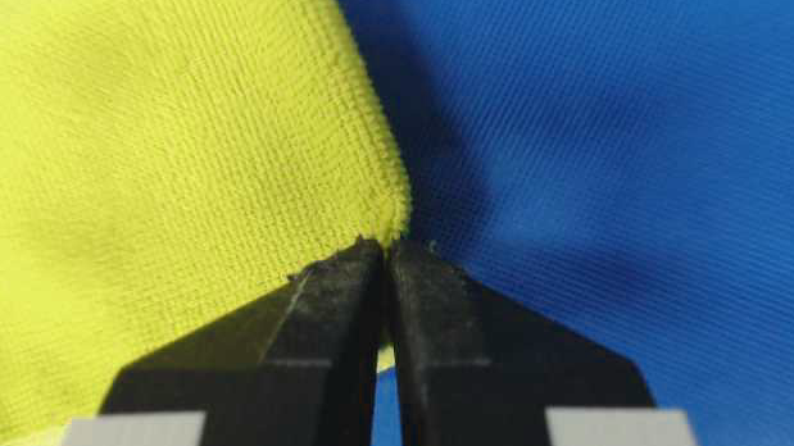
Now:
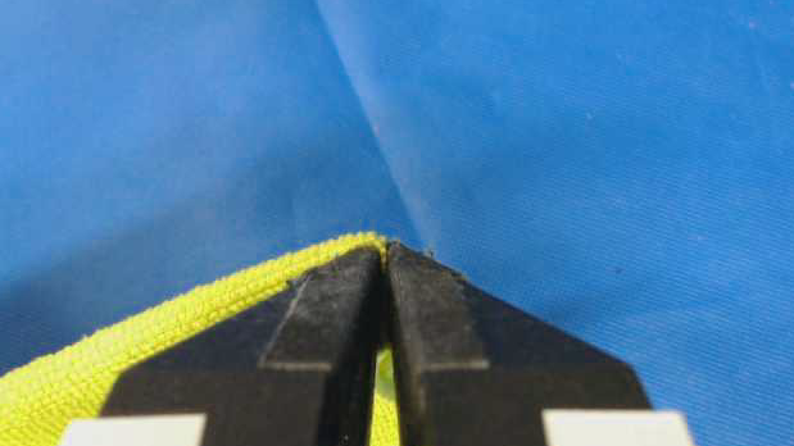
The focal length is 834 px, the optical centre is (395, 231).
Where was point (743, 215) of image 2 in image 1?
out of view
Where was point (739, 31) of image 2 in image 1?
out of view
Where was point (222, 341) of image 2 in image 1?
on the gripper
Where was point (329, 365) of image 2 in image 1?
on the gripper
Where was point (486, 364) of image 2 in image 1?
on the gripper
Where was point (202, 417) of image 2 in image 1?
on the gripper
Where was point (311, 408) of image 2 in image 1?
on the gripper
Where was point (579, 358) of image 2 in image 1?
on the gripper
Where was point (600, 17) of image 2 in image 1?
out of view
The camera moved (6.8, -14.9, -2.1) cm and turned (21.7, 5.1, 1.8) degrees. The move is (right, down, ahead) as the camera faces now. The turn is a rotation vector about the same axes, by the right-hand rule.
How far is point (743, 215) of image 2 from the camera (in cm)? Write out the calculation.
Same point in image 1: out of view, so can't triangulate
Estimated depth: about 25.4 cm
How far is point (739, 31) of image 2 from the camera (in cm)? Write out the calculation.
Same point in image 1: out of view, so can't triangulate
Estimated depth: about 27.3 cm
